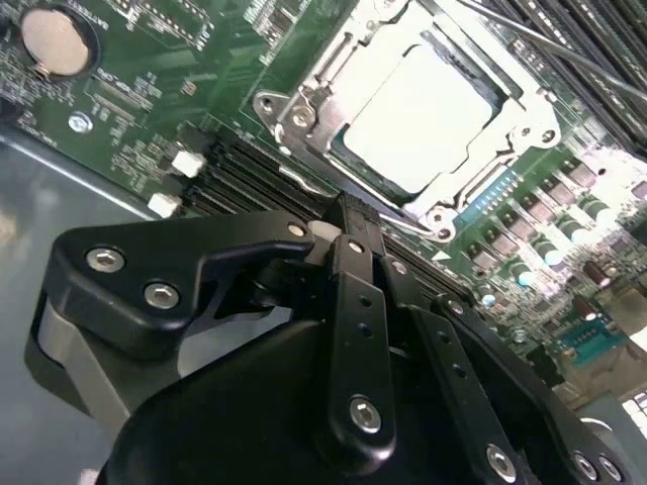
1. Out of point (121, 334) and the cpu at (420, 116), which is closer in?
point (121, 334)
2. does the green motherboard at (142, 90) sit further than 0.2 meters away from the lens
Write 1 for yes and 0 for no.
0
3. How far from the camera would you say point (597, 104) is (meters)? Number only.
0.149
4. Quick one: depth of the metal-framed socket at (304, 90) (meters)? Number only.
0.142
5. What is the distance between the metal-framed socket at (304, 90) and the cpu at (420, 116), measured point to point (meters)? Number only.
0.042
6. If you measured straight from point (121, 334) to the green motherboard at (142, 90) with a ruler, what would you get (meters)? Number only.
0.108
